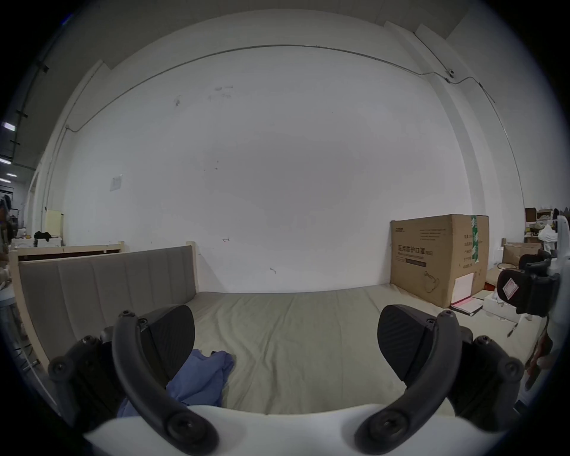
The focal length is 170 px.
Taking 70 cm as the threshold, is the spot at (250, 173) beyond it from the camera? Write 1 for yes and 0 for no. 1
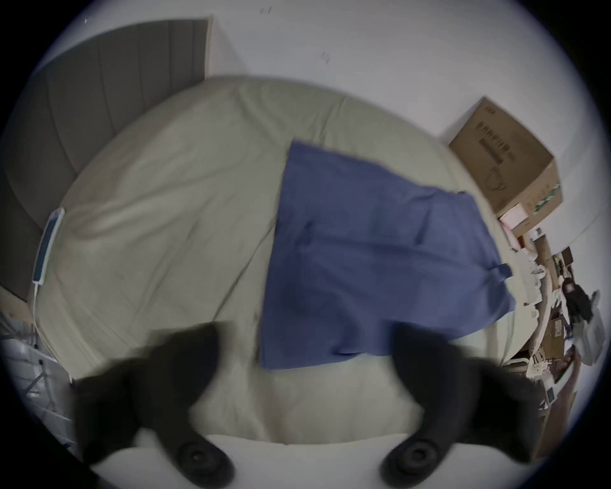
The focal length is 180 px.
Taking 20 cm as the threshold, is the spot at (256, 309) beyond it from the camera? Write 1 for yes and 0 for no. 0
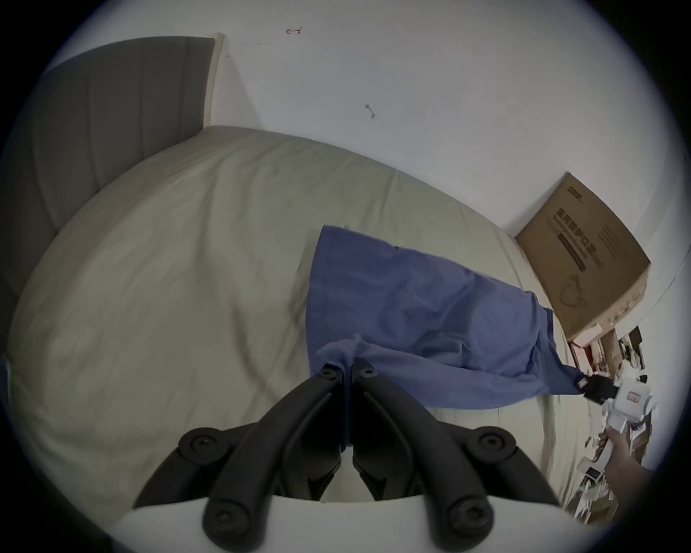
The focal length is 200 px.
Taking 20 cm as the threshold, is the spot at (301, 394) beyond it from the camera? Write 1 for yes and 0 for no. 0
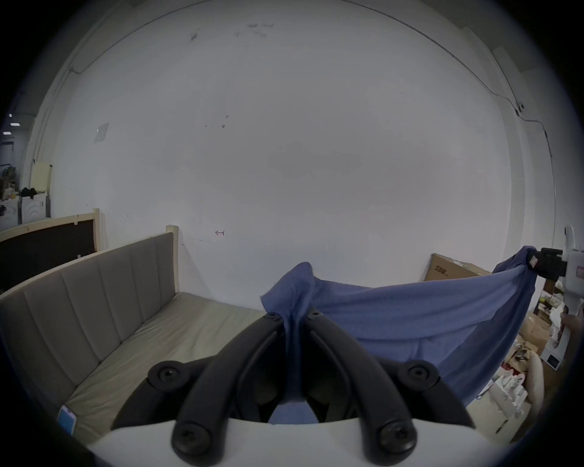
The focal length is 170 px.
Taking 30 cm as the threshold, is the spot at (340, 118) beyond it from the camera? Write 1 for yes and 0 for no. 1
